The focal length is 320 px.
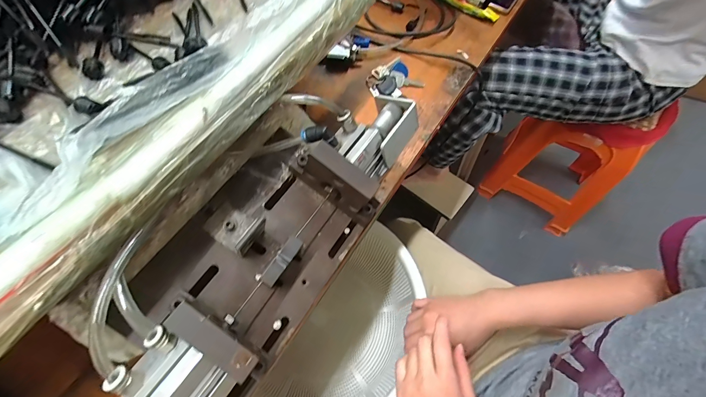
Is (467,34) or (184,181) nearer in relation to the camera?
(184,181)

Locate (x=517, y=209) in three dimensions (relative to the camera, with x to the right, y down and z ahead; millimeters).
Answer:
(630, 41, 1217)

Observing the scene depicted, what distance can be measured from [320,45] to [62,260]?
0.28 metres

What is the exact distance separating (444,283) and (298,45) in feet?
1.36

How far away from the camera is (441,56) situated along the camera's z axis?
0.52 metres

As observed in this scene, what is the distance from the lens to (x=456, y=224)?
4.302 ft

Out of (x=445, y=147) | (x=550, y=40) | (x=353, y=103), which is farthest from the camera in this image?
(x=550, y=40)

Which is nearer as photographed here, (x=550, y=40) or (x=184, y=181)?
(x=184, y=181)

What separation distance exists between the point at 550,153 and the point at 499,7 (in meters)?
0.92

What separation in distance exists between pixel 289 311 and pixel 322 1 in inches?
12.54

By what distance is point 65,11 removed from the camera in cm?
28.7

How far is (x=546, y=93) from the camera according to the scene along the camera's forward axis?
65.0 cm

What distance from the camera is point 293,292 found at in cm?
31.9

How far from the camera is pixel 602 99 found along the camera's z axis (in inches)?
26.34

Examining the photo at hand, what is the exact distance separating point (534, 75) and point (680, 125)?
71.7 cm

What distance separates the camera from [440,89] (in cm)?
49.0

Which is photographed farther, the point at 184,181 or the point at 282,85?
the point at 282,85

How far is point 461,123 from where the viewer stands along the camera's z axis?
70.9cm

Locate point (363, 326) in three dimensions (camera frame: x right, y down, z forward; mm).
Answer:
(20, 259, 644)

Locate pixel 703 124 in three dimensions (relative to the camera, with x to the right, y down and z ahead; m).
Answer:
(1.046, -0.221, 0.947)

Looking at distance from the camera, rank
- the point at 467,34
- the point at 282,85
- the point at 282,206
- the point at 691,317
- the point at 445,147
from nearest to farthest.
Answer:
the point at 691,317 < the point at 282,85 < the point at 282,206 < the point at 467,34 < the point at 445,147

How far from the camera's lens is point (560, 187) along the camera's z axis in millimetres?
1367

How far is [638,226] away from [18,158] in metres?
1.67
